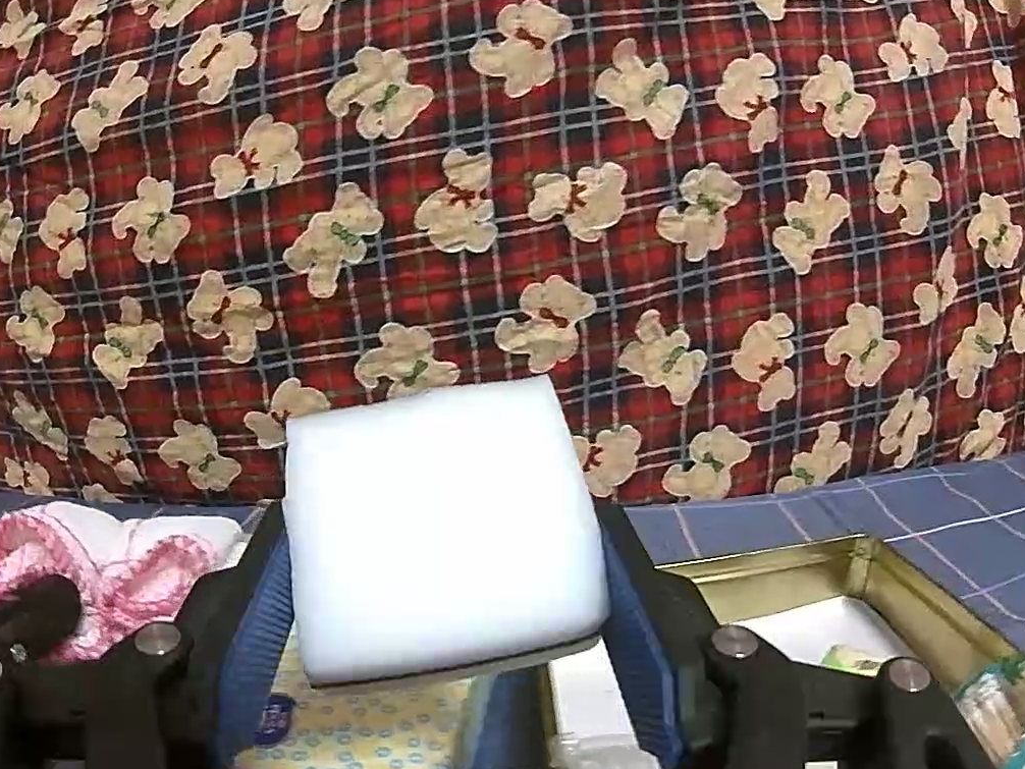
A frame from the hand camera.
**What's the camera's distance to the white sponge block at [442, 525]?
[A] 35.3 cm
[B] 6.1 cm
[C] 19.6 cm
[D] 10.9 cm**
D

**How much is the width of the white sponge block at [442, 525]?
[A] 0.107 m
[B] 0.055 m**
B

